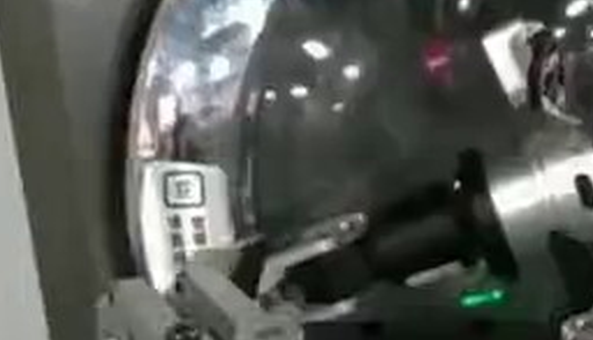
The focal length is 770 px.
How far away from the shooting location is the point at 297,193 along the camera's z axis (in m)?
0.52

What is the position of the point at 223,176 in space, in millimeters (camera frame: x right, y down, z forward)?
(-45, 3, 502)

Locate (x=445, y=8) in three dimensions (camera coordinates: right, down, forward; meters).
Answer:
(0.104, -0.112, 0.516)

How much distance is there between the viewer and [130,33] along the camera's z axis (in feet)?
1.63

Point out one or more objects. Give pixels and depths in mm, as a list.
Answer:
- door (337,12): 511 mm

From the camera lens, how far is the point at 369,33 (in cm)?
51.7

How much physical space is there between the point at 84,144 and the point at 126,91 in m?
0.04

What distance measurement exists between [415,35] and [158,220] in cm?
20.8

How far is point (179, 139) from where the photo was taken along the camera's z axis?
498mm

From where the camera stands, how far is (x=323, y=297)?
39.5 centimetres

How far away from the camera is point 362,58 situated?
0.52 meters

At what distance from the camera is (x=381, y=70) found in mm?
519

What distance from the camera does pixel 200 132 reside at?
1.637ft
